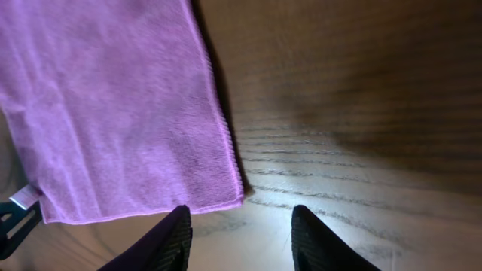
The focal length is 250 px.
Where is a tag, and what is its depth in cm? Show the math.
Pixel: (25, 196)
Opposite edges: (20, 190), (33, 204)
Size in pixels = √((33 − 20)² + (204 − 190)²) = 19 px
Real size ≈ 2.2 cm
Distance = focal length × real size ÷ size in pixels = 250 × 2.2 ÷ 19 = 28.9 cm
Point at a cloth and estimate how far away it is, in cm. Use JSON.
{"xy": [109, 104], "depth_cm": 20.5}
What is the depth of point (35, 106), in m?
0.274
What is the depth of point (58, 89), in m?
0.243
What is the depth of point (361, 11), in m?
0.105
